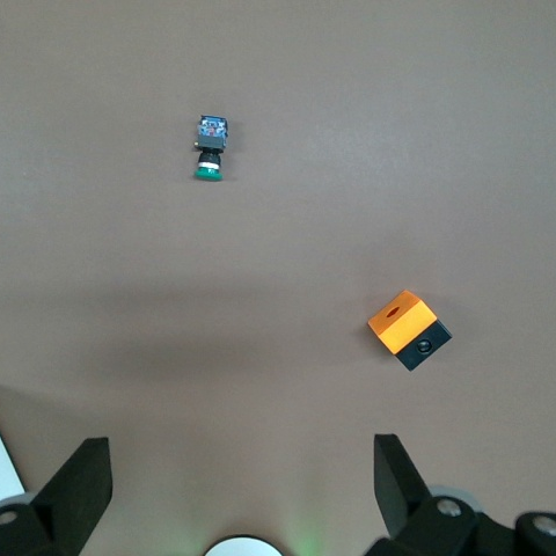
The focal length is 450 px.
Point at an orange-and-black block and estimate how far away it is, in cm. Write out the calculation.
Position in the image: (404, 324)
Endpoints: (387, 304), (431, 353)
Size in the image = √((431 − 387)² + (353 − 304)²) = 66 px
Physical size ≈ 9.0 cm
Depth = focal length × physical size / size in the image = 450 × 9.0 / 66 = 61.4 cm
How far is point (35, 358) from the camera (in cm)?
66.4
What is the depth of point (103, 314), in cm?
65.1
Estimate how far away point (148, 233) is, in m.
0.630
